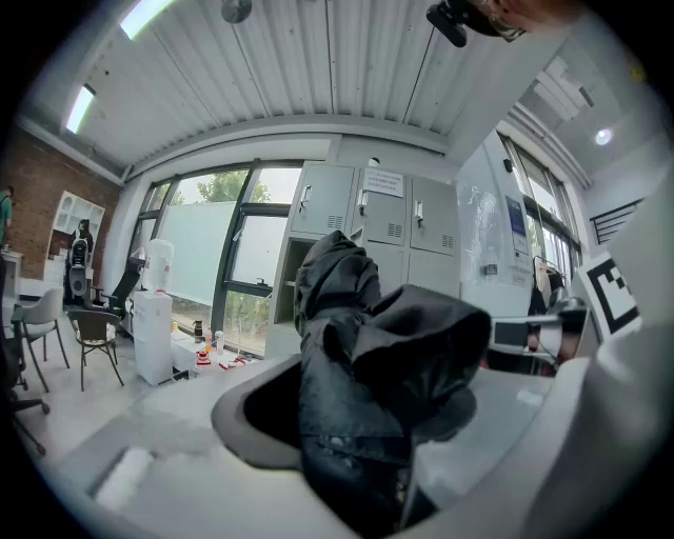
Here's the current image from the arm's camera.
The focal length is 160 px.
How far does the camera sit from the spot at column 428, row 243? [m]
0.695 m
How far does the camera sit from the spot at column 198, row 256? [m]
1.538 m
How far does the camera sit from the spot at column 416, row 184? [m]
0.743 m
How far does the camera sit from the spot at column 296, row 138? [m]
1.327 m
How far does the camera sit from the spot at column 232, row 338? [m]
1.391 m
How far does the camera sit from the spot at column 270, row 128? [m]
1.265 m
